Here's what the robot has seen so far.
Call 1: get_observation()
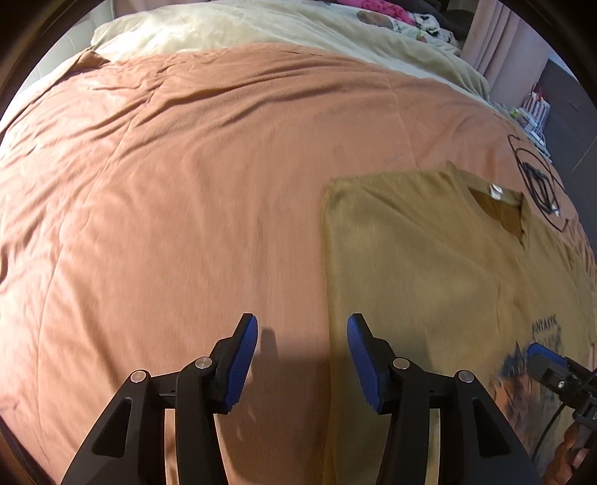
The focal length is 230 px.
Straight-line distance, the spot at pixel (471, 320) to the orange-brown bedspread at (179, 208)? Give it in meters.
0.257 metres
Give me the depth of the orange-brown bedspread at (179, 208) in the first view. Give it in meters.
0.171 metres
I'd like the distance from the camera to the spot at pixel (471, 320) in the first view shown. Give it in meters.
0.143 metres
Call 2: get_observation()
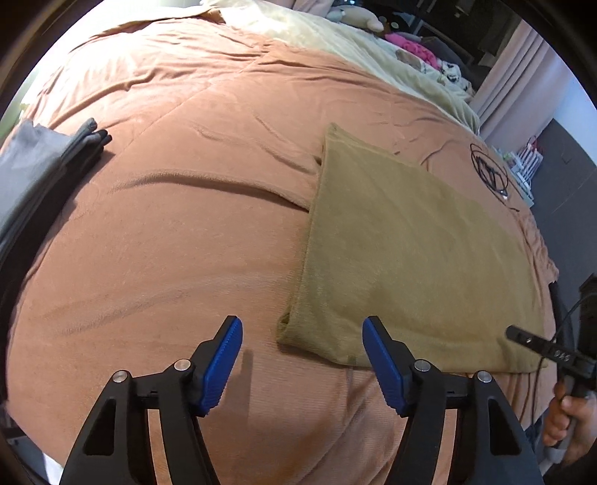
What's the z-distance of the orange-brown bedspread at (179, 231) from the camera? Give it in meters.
0.173 metres
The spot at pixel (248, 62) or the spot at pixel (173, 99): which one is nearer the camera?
the spot at pixel (173, 99)
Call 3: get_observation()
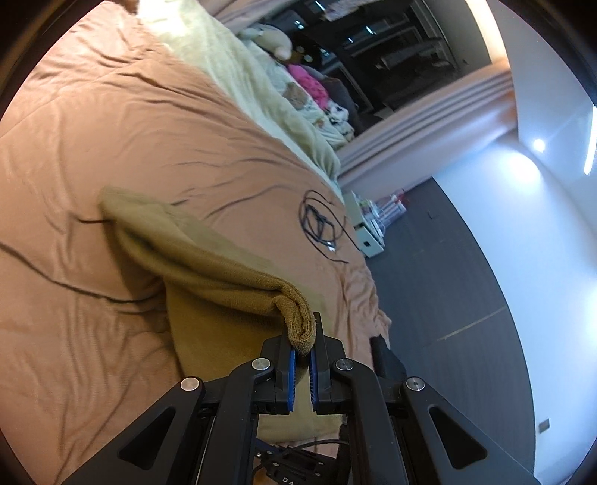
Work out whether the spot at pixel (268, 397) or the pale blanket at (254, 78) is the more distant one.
the pale blanket at (254, 78)
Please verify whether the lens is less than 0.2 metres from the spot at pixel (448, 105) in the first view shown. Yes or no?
no
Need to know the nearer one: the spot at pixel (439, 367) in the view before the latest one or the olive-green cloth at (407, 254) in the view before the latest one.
the spot at pixel (439, 367) in the view before the latest one
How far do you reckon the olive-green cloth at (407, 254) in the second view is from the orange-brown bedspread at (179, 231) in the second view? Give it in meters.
0.221 metres
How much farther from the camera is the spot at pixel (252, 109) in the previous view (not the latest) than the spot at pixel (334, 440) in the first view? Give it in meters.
0.198 metres
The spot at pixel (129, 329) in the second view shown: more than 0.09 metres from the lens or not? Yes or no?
yes
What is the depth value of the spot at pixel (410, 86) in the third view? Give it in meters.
1.401 metres
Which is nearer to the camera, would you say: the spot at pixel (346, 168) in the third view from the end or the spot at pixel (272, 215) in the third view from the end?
the spot at pixel (272, 215) in the third view from the end
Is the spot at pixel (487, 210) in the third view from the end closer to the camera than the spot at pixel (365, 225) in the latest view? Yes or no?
yes
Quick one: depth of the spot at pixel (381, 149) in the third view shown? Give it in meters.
1.532 metres
